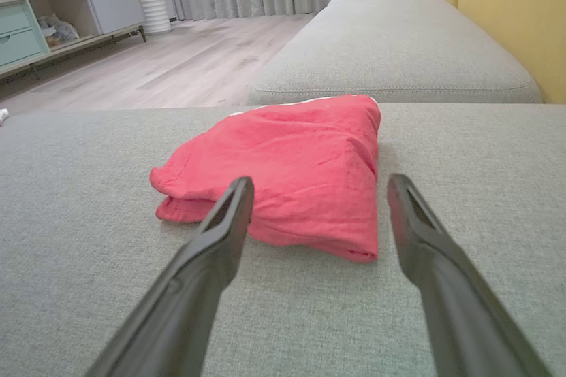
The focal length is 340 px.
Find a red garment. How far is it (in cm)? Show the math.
Location: (302, 146)
Edge pixels: (150, 174), (375, 178)
Size in pixels = √((375 − 150)² + (178 − 174)²) = 225 px
Actual size ≈ 16.3 cm
Distance from the camera = focal length × actual size / size in pixels = 340 × 16.3 / 225 = 24.6 cm
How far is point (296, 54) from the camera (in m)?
0.736
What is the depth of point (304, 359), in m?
0.165
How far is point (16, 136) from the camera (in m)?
0.434
